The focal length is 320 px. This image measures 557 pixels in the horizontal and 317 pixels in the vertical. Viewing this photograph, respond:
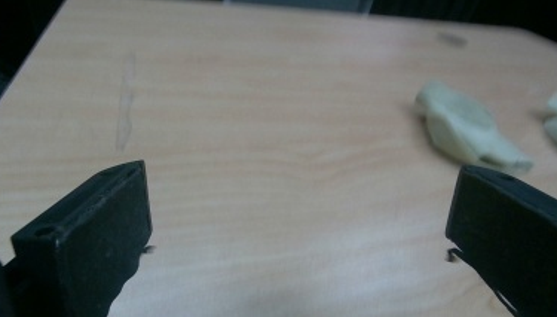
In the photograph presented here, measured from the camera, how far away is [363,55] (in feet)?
1.323

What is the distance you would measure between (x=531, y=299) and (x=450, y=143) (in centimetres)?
19.8

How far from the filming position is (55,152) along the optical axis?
0.604 ft

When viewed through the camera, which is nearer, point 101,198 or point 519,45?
point 101,198

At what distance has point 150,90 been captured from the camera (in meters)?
0.256

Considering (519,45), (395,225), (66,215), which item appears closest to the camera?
(66,215)

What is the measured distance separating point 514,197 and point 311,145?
0.166 m

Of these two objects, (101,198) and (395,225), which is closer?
(101,198)

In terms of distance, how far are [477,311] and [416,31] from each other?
0.485 metres

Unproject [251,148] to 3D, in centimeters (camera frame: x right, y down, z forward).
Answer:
(-1.8, -0.7, 22.0)

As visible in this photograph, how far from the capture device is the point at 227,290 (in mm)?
138

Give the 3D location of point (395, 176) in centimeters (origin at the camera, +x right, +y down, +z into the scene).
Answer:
(8.0, 1.2, 22.2)

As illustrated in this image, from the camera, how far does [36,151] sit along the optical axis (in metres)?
0.182

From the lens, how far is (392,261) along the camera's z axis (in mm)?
166

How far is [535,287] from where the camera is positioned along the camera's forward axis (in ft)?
0.220

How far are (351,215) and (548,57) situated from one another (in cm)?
57.0

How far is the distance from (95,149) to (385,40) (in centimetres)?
41.2

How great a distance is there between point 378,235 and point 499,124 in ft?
0.723

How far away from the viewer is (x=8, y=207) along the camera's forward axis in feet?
0.492

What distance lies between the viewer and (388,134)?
0.264 meters

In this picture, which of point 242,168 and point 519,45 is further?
point 519,45

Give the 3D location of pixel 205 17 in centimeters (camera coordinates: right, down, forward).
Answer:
(-9.6, -18.5, 42.3)

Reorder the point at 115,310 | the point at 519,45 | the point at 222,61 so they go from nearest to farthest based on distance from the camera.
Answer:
the point at 115,310, the point at 222,61, the point at 519,45
